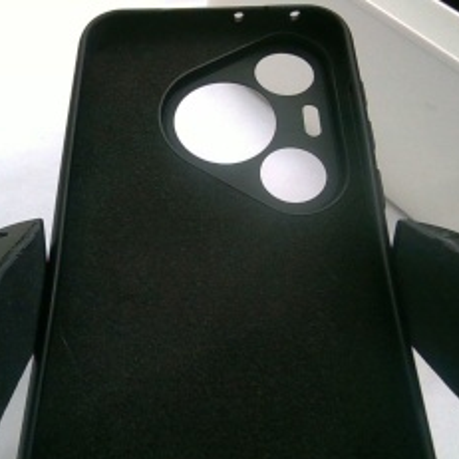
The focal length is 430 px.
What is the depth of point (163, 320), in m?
0.086
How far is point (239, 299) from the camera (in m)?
0.088
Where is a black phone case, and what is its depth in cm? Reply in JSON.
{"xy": [227, 368], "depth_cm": 8.2}
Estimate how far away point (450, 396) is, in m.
0.212
